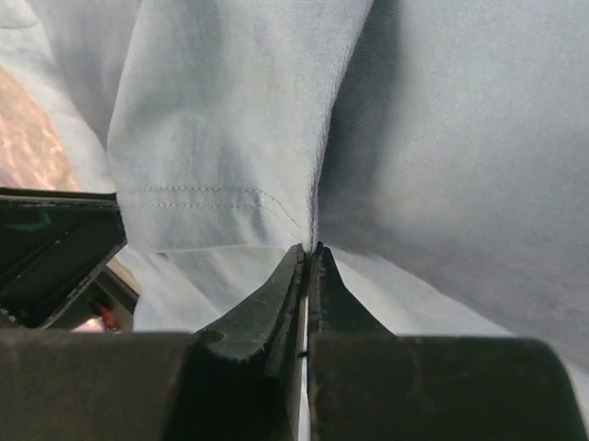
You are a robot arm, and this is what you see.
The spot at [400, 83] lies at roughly 4.4 inches from the camera.
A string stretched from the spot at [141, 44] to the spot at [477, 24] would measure 4.7 inches.
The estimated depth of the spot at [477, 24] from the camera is 3.6 inches.
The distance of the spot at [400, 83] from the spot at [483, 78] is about 0.9 inches.
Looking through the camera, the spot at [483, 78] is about 3.8 inches away.
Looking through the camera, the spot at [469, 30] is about 3.7 inches away.
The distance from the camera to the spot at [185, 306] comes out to 11.9 inches.
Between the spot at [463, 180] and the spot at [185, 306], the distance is 9.2 inches.
